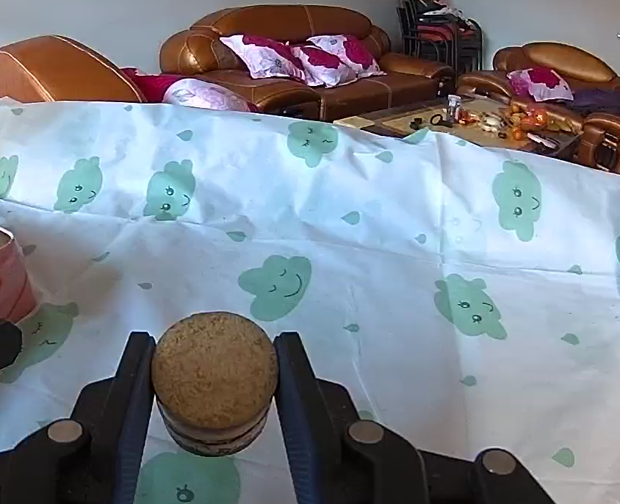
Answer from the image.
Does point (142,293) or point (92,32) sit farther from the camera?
Point (92,32)

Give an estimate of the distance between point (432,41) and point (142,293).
About 4066 mm

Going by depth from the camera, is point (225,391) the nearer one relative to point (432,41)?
Yes

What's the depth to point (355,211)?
About 350 mm

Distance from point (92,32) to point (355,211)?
About 2501 mm

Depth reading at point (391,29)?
About 3999 mm

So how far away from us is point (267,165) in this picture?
About 363 mm

